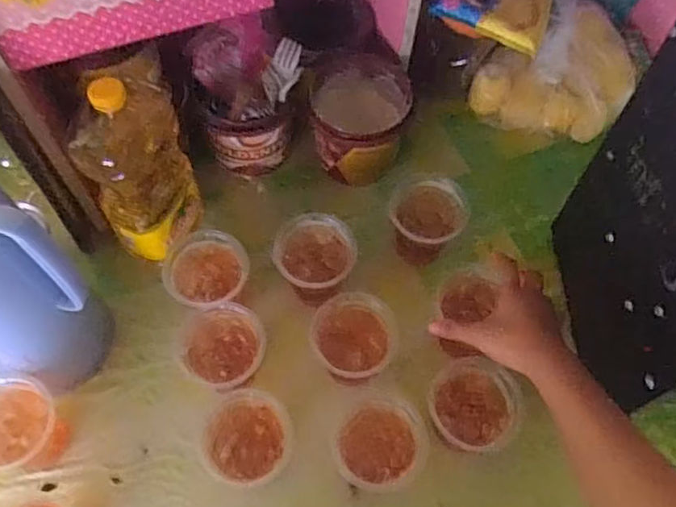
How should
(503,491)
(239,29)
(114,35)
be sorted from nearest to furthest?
(114,35) → (503,491) → (239,29)

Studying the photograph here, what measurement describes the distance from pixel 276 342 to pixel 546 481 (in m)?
0.33

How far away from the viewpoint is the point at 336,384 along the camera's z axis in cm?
66.7

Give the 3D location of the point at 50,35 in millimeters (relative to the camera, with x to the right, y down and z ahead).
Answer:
(-247, -187, 521)

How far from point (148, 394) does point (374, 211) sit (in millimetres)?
366

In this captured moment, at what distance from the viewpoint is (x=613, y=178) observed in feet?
2.03

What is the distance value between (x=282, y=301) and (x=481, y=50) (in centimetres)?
43.8

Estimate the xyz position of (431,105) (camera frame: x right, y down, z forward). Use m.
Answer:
(0.130, -0.205, 0.846)

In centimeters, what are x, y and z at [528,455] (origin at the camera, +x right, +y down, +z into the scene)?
(20.5, 21.7, 66.2)

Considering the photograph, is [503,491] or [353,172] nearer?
[503,491]

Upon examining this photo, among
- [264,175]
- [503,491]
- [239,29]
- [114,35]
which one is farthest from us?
[264,175]

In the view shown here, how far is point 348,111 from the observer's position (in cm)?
78.3

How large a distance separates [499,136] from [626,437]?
1.682 feet

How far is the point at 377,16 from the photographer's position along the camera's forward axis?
742mm

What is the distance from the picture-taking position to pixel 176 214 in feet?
2.30

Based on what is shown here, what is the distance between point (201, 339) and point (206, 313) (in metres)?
0.03

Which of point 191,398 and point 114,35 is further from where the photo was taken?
point 191,398

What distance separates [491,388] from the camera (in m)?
0.62

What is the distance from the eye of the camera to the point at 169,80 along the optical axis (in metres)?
0.72

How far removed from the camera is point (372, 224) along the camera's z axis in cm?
81.0

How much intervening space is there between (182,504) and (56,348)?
208 mm

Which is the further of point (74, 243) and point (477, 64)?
point (477, 64)

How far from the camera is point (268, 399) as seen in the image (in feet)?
1.96
